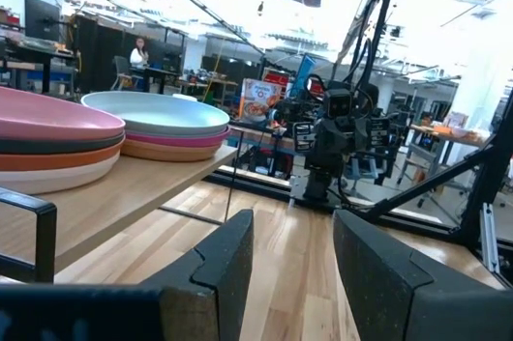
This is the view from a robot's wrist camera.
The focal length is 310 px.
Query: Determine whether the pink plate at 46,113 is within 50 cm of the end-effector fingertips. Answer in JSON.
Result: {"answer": true}
